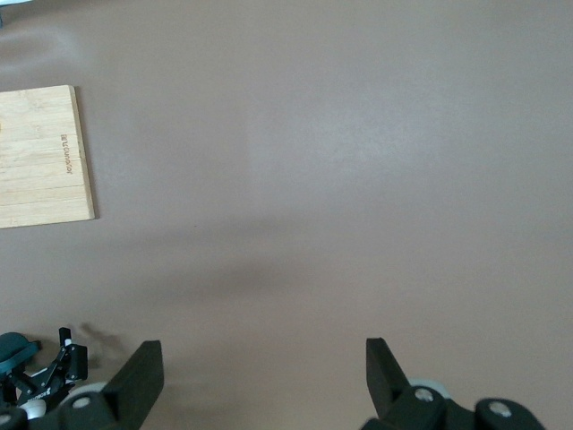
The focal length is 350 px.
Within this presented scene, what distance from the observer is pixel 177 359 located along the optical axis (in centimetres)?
66.2

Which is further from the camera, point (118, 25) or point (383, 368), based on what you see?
point (118, 25)

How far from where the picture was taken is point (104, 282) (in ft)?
2.14

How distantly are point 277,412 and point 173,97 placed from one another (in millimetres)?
618

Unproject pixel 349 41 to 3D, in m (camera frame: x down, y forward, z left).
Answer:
(-0.294, 0.579, -0.103)

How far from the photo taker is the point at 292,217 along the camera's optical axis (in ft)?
2.03

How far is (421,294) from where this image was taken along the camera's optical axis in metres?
0.62

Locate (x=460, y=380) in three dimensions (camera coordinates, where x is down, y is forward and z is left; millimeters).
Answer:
(305, 638, -320)

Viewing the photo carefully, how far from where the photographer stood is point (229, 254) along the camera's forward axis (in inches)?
24.92

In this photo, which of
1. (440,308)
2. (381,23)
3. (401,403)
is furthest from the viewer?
(440,308)

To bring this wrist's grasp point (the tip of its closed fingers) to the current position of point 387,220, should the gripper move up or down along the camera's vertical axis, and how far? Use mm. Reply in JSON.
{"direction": "up", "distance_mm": 52}

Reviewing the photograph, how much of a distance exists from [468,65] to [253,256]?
19.34 inches

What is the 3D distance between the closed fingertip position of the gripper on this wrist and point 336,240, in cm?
46.7

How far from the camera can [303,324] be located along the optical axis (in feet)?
2.10

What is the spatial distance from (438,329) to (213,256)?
43.2 cm

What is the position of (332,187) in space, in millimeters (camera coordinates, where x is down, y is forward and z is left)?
(-50, 610, -77)

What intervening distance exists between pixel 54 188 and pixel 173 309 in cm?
30.6

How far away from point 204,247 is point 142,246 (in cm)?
11.6

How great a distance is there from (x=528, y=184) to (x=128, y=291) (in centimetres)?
74.5

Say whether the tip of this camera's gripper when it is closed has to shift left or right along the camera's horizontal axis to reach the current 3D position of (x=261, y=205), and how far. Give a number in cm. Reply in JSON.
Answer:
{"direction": "left", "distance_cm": 3.7}

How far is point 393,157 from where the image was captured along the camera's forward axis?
1.962 ft

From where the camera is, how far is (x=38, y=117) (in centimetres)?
60.3

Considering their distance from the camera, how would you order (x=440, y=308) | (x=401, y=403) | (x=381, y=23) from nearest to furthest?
1. (x=401, y=403)
2. (x=381, y=23)
3. (x=440, y=308)

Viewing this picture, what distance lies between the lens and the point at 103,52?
602 millimetres

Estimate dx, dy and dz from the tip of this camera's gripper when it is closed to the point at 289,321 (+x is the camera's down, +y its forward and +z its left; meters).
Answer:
(0.134, 0.478, -0.013)

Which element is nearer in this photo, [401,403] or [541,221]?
[401,403]

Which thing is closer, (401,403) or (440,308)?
(401,403)
